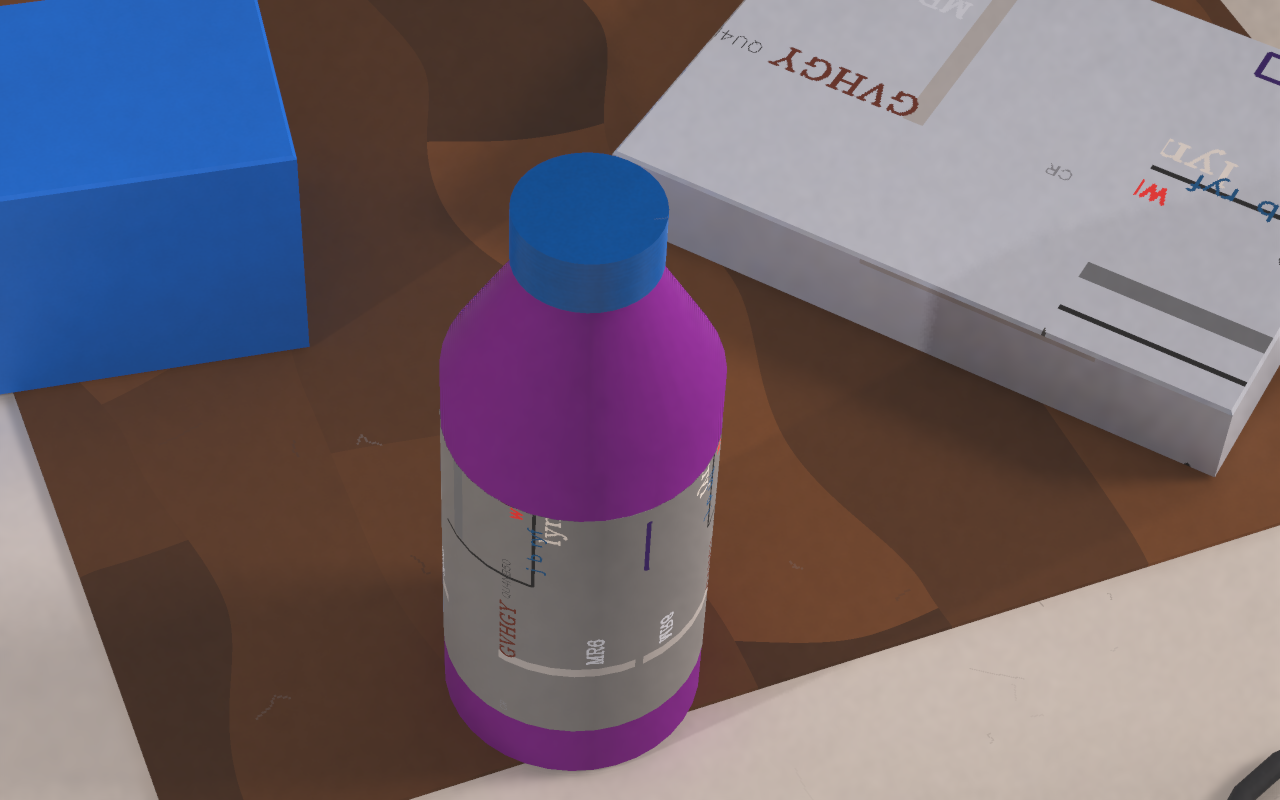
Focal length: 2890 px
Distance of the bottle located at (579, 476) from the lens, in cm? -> 55.5 cm.
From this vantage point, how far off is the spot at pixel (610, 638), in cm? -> 59.5 cm.
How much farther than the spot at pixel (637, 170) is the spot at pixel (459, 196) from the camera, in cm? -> 19.8 cm.
